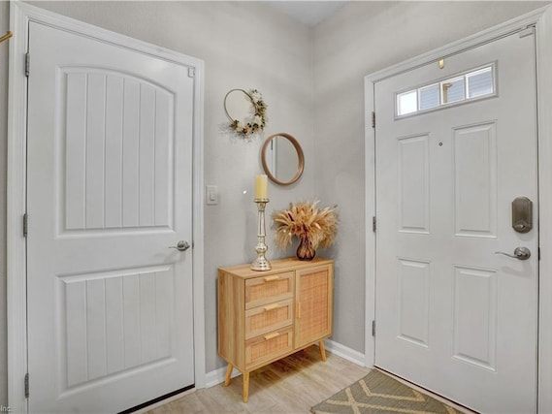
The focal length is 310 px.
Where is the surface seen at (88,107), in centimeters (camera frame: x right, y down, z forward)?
(-95, -51, 162)

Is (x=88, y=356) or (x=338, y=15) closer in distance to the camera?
(x=88, y=356)

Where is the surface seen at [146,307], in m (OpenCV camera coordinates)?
(-0.73, 0.57, 1.79)

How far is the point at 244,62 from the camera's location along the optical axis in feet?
7.19

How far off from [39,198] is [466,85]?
89.0 inches

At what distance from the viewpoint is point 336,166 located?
2.39 m

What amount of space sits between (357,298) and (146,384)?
4.71ft

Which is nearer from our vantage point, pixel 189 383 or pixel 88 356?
pixel 88 356

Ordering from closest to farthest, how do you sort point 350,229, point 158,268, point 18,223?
point 18,223
point 158,268
point 350,229

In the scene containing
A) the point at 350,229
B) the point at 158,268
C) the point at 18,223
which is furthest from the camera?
the point at 350,229

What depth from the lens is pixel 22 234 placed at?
1.47m

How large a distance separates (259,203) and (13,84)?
1.30m

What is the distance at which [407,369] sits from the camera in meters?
1.95

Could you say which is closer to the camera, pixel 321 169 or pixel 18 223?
pixel 18 223

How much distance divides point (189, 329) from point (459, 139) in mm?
1936

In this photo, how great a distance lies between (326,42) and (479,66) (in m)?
1.23

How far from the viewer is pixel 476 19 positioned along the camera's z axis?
1.64 meters

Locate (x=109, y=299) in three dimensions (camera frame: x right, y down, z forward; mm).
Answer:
(-876, 486, 1676)

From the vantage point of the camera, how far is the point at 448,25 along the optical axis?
1.75 metres

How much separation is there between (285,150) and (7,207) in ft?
5.40

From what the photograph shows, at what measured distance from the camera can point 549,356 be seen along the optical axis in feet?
4.61

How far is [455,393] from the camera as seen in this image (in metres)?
1.72

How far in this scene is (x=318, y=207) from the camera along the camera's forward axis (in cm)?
253
